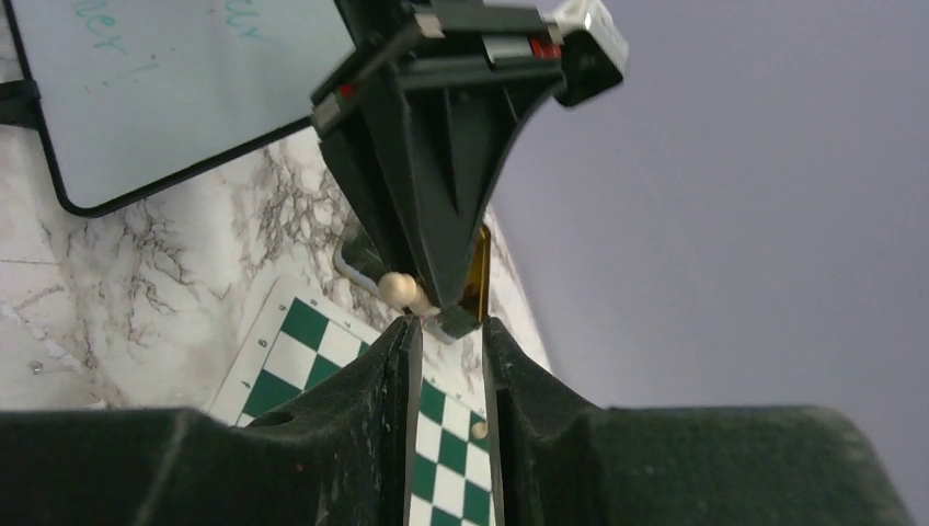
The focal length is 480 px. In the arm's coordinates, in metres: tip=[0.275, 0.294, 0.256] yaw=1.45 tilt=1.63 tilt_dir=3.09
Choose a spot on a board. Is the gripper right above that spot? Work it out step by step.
Board: pixel (175, 79)
Going straight down, the gripper lands at: (142, 507)
Error right in the image ≈ -0.117 m (as if seen from straight overhead; perspective puts the point's pixel right of the landing spot)
Error up in the image ≈ 0.211 m
Image right, in the arm's axes = (cos(yaw), sin(yaw)) = (cos(1.45), sin(1.45)) = (0.121, 0.993)
Image up, in the arm's axes = (-sin(yaw), cos(yaw)) = (-0.993, 0.121)
Move = error right × image right + error up × image up = -0.117 × (0.121, 0.993) + 0.211 × (-0.993, 0.121) = (-0.224, -0.091) m
New position = tip + move = (0.275, 0.294) + (-0.224, -0.091) = (0.051, 0.203) m
Distance to move = √((-0.224)² + (-0.091)²) = 0.242 m
Lined up (within 0.02 m)? 0.242 ≥ 0.02, so no
